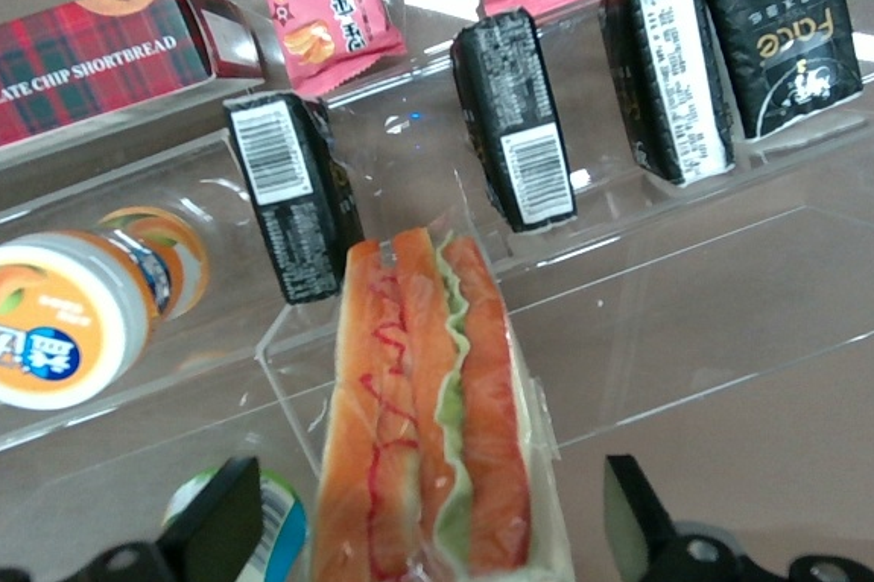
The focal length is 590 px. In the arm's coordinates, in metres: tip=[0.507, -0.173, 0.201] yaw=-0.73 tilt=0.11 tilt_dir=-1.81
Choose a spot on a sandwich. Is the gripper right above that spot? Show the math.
Sandwich: at (430, 427)
Where the gripper would land: (438, 461)
Error right in the picture ≈ 0.000 m
Error up in the picture ≈ 0.017 m
Picture right, in the arm's axes = (cos(yaw), sin(yaw)) = (cos(-0.73), sin(-0.73)) = (0.745, -0.667)
Picture up, in the arm's axes = (-sin(yaw), cos(yaw)) = (0.667, 0.745)
Move = error right * picture right + error up * picture up = 0.000 * (0.745, -0.667) + 0.017 * (0.667, 0.745) = (0.011, 0.013) m
New position = tip + move = (0.507, -0.173) + (0.011, 0.013) = (0.518, -0.160) m
Length of the move = sqrt(0.011^2 + 0.013^2) = 0.017 m
Lined up (within 0.02 m)? 0.017 < 0.02, so yes
